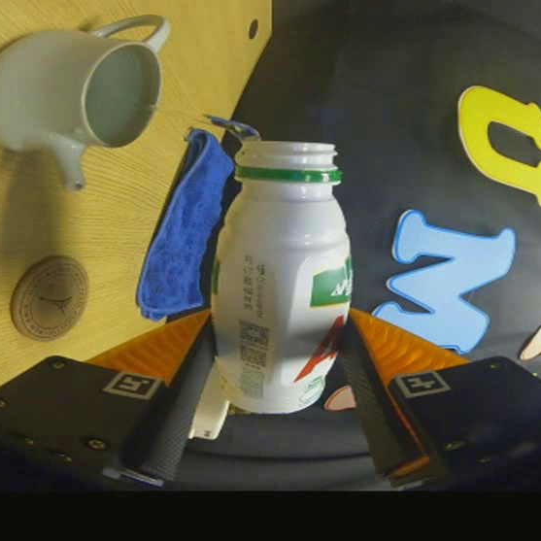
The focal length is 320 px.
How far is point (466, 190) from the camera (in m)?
0.50
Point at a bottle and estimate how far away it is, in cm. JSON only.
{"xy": [280, 287], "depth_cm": 10.3}
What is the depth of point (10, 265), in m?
0.14
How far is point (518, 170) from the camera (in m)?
0.51
